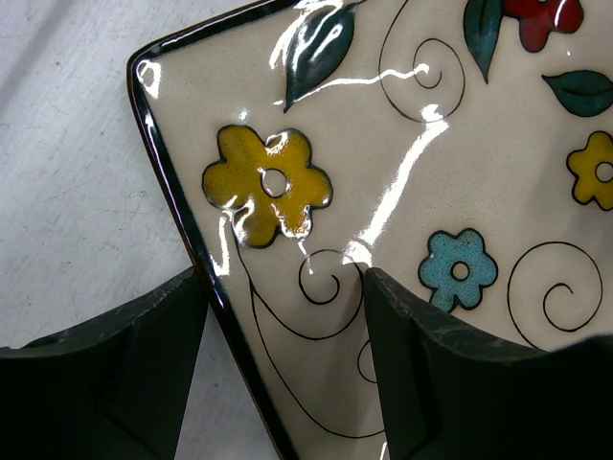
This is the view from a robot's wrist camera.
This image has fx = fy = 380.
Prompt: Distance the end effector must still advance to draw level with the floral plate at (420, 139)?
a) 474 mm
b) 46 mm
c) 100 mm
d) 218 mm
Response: b)

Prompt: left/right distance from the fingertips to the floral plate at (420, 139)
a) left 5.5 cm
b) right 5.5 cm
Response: b)

